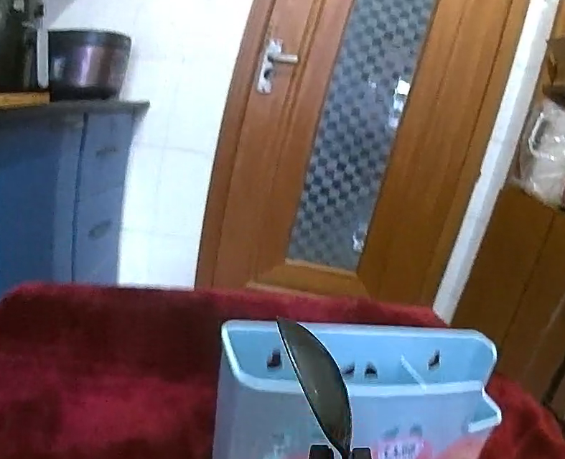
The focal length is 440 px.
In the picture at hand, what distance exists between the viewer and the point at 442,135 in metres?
1.409

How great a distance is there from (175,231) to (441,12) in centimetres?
116.1

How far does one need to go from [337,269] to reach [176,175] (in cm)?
64.8

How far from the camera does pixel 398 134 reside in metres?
1.418

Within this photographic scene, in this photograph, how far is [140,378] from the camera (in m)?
0.344

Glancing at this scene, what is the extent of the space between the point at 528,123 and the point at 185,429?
51.45 inches

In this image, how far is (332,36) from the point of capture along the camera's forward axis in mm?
1341

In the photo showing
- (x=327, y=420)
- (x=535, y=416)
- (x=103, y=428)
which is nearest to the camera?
(x=327, y=420)

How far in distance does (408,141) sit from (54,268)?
1.121 meters

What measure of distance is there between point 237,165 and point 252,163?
47mm

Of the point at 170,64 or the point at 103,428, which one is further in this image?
the point at 170,64

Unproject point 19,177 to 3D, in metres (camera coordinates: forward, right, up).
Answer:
(0.763, -0.513, 0.133)

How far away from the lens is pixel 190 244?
1529 millimetres

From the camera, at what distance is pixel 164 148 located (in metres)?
1.436

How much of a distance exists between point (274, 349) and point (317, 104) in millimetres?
1246

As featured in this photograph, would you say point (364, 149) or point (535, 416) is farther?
point (364, 149)

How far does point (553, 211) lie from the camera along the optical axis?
3.293 feet

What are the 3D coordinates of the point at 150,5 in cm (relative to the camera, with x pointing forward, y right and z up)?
(130.5, -45.0, 76.8)

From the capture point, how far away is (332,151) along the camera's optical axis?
144.5cm

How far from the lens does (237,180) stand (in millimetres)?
1462

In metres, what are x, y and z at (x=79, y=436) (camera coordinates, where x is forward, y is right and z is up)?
(0.266, -0.150, -0.134)

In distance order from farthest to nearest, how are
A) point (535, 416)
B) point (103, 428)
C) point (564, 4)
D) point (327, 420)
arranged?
point (564, 4) → point (535, 416) → point (103, 428) → point (327, 420)

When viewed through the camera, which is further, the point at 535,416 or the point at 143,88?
the point at 143,88
